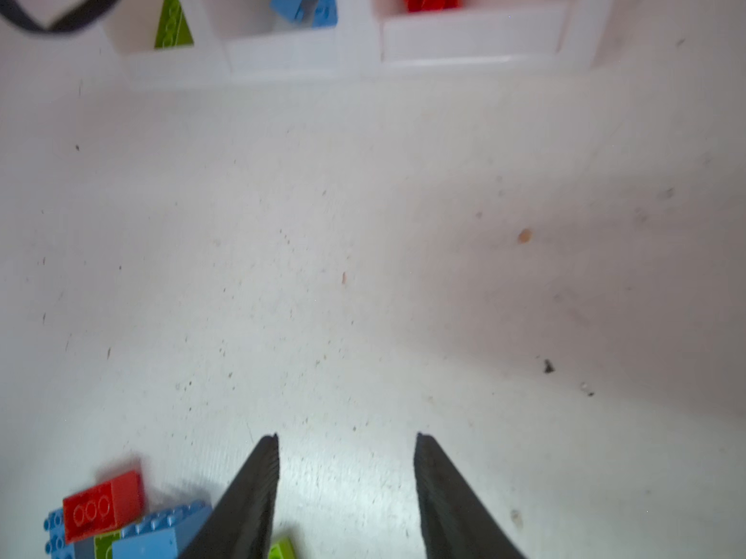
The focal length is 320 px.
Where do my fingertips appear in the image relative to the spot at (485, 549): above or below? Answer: above
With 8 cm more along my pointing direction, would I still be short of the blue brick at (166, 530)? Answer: no
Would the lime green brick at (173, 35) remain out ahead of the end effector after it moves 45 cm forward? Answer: no
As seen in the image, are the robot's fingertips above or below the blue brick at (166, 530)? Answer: above
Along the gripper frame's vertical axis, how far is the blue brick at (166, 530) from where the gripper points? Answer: 14.8 cm down
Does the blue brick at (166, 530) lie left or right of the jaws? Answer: left
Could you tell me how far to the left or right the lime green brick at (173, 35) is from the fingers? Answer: 15.3 cm to the left
